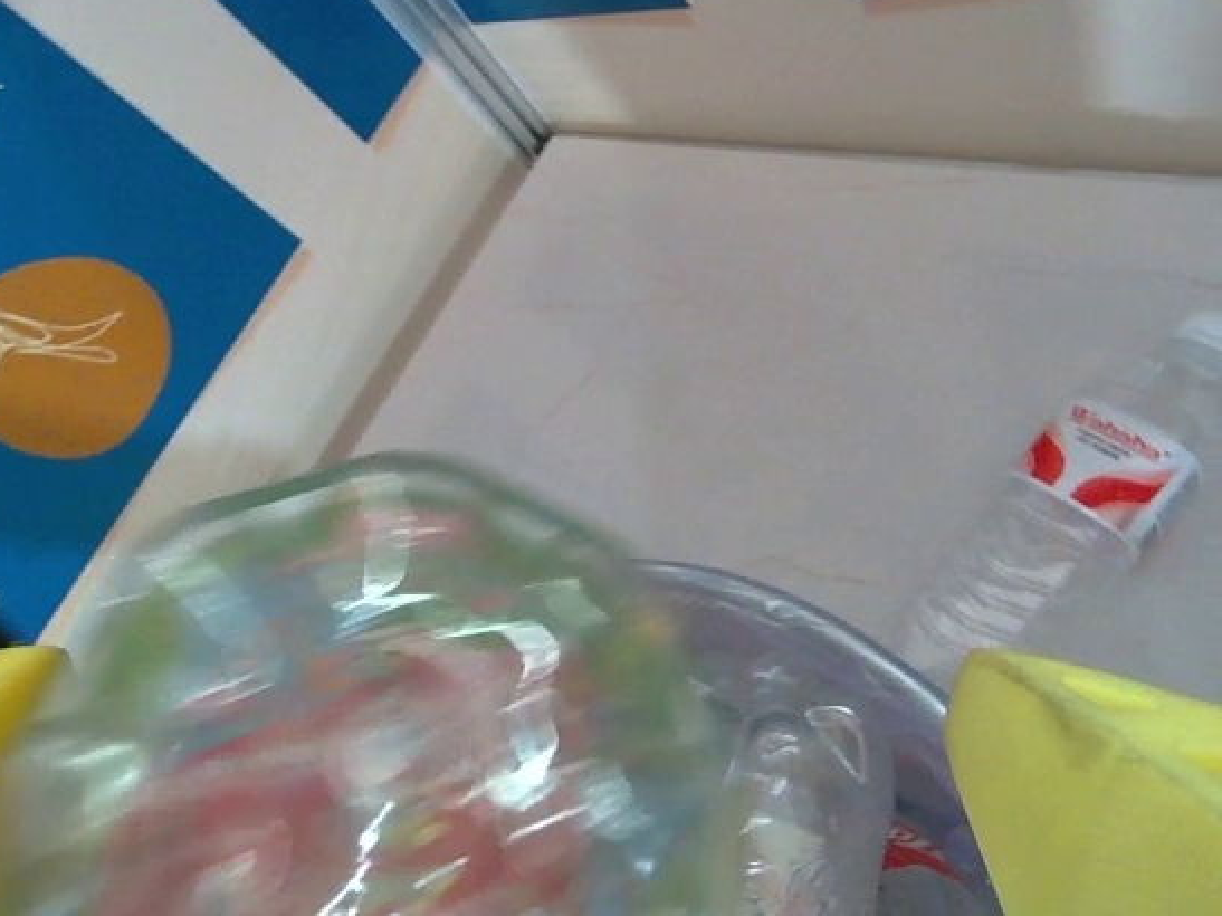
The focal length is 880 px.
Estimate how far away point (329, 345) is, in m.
0.831
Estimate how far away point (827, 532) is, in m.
0.511
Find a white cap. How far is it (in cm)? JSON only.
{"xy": [1205, 325], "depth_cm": 40.9}
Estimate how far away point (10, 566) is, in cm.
68.8
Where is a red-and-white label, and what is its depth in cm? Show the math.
Position in the image: (1104, 459)
Edges: (1084, 508), (1139, 421)
Size in pixels = sqrt((1139 - 1084)**2 + (508 - 421)**2) = 103 px
Actual size ~ 4.7 cm
Distance = focal length * actual size / size in pixels = 880 * 4.7 / 103 = 40.2 cm
